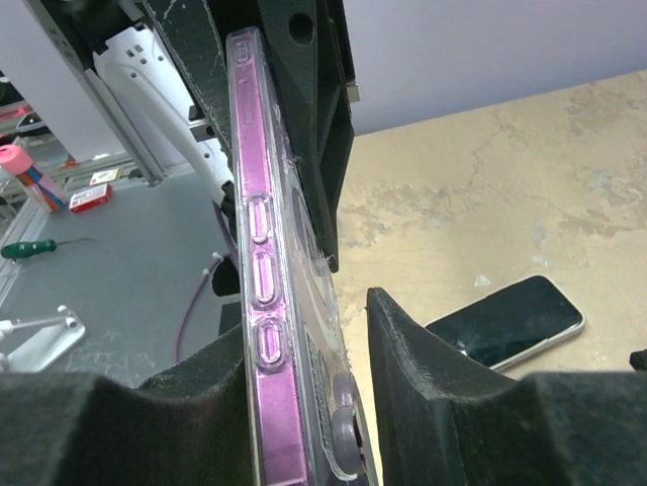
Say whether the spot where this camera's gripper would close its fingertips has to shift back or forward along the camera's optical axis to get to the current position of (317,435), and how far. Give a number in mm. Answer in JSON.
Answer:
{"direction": "back", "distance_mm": 70}

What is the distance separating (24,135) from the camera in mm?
1161

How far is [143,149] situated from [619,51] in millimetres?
790

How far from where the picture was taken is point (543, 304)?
43.5 cm

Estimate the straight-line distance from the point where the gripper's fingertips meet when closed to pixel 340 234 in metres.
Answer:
0.452

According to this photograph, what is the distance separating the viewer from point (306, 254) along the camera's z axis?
12.0 cm

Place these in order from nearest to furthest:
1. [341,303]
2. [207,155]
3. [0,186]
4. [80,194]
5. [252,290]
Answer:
1. [252,290]
2. [207,155]
3. [341,303]
4. [80,194]
5. [0,186]

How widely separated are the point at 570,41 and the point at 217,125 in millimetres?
707

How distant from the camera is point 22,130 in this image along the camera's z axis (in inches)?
45.13

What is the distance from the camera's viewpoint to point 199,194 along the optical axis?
0.740 metres

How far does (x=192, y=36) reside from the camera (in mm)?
143

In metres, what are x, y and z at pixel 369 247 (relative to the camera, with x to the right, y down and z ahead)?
(0.060, 0.006, 0.568)

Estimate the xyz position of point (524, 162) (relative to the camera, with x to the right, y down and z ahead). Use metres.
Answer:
(0.276, -0.110, 0.596)

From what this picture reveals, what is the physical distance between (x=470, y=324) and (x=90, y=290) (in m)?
0.533

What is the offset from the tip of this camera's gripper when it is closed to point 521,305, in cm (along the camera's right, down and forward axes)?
(20.1, 4.6, 29.3)

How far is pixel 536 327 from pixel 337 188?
32.9 centimetres

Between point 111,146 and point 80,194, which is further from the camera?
point 111,146

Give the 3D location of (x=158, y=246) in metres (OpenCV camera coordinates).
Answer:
(-0.252, 0.006, 0.676)

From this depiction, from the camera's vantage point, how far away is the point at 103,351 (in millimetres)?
559

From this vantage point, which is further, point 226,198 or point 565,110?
point 565,110

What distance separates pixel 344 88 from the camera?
19.1 centimetres

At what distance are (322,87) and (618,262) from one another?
1.410ft

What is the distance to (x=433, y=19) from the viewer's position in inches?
25.05

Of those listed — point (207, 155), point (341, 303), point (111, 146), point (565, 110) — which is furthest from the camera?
point (111, 146)

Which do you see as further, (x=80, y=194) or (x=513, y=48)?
(x=80, y=194)

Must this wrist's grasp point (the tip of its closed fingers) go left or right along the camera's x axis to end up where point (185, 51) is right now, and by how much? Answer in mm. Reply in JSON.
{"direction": "left", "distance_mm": 47}

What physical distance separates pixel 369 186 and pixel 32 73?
0.678 m
